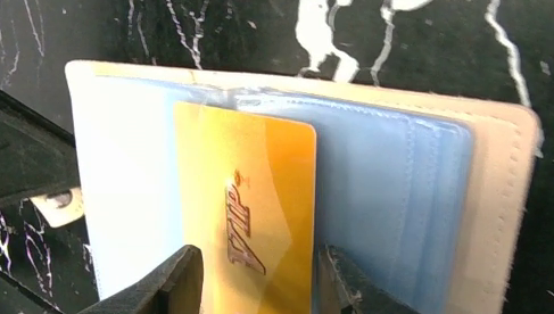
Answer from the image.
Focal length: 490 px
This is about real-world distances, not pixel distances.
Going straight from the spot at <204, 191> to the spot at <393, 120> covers 6 centimeters.
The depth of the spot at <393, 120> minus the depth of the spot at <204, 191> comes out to -3 centimeters.
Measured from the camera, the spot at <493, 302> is 13 centimeters away.
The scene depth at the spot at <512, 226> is 12 centimeters.
